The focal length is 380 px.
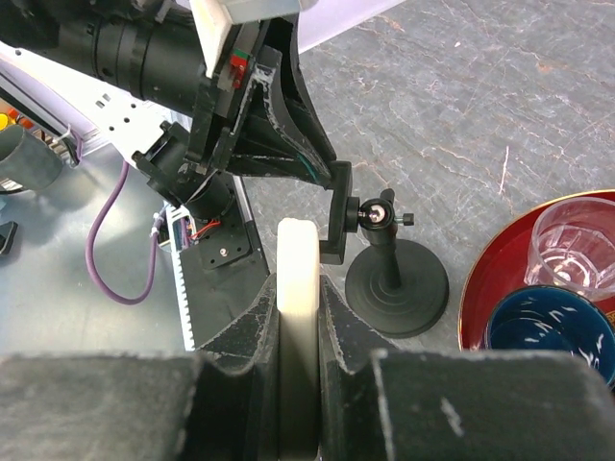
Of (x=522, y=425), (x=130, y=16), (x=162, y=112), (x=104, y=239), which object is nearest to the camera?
(x=522, y=425)

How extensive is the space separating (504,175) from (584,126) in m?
0.110

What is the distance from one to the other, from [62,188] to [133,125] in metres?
0.380

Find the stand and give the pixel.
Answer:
(396,289)

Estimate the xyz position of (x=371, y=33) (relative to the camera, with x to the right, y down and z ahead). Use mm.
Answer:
(109, -331, 623)

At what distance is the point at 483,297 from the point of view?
1.266 ft

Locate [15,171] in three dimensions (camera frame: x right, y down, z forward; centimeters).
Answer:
(-50.1, -10.4, 64.2)

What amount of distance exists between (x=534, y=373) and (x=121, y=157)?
0.743 meters

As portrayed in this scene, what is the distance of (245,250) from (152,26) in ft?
1.073

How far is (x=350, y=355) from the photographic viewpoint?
74 mm

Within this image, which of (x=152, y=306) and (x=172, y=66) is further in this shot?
(x=152, y=306)

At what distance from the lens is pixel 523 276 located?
384mm

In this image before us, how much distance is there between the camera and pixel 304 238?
0.352ft

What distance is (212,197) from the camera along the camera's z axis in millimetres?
496

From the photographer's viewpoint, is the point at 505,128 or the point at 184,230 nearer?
the point at 505,128

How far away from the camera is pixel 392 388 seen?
0.034 m

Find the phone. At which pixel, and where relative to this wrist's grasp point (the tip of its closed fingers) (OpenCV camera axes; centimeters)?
[299, 279], offset (0.0, -0.8, -4.5)

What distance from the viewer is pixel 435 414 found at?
0.101 ft

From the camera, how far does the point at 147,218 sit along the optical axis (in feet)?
1.924
